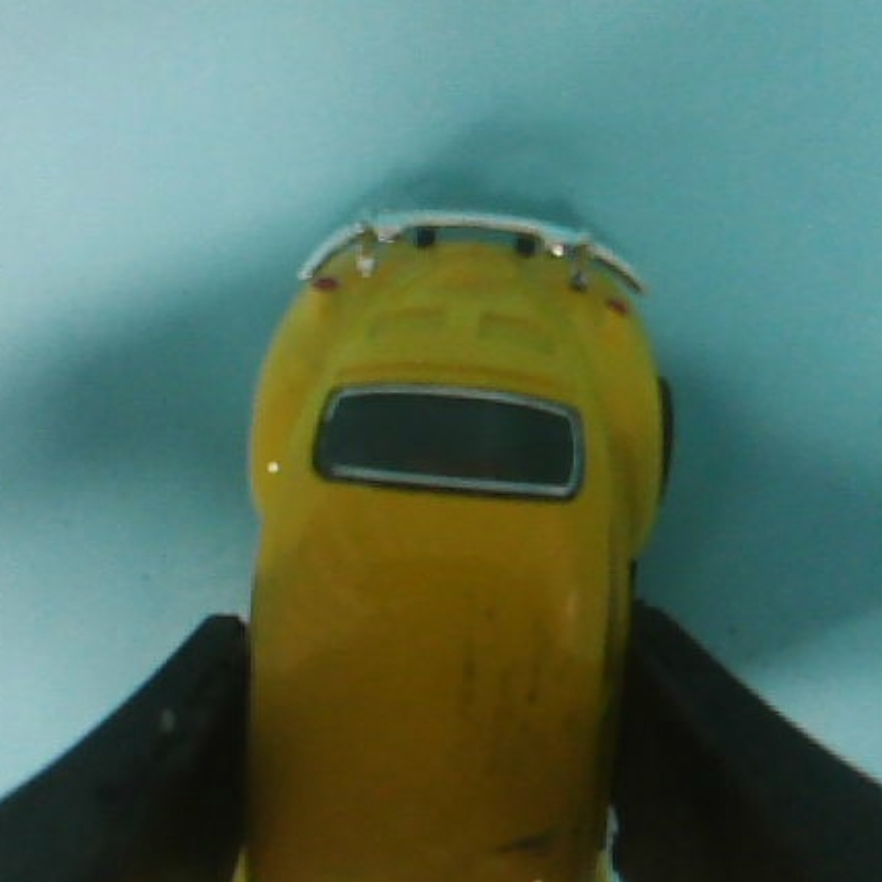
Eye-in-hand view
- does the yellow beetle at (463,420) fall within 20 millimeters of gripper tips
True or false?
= false
